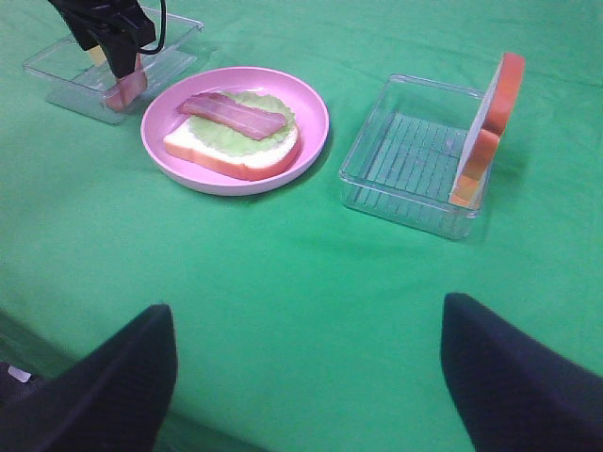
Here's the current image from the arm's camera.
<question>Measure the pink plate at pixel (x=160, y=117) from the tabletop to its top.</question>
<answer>The pink plate at pixel (x=160, y=117) stands 26 millimeters high.</answer>
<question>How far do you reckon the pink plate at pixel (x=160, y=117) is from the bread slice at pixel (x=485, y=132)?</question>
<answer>The distance from the pink plate at pixel (x=160, y=117) to the bread slice at pixel (x=485, y=132) is 347 millimeters.</answer>
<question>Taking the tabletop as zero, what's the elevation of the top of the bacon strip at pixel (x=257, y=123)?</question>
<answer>The top of the bacon strip at pixel (x=257, y=123) is 40 millimeters above the tabletop.</answer>
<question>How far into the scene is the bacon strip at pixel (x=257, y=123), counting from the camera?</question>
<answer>From the viewpoint of this photo, the bacon strip at pixel (x=257, y=123) is 509 millimeters away.</answer>
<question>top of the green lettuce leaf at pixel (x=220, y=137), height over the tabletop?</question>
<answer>The top of the green lettuce leaf at pixel (x=220, y=137) is 32 millimeters above the tabletop.</answer>
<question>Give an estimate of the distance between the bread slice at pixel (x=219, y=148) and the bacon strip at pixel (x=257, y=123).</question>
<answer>In the real scene, the bread slice at pixel (x=219, y=148) and the bacon strip at pixel (x=257, y=123) are separated by 51 millimeters, point to point.</answer>
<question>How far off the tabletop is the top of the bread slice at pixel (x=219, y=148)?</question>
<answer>Measured up from the tabletop, the highest point of the bread slice at pixel (x=219, y=148) is at 32 millimeters.</answer>
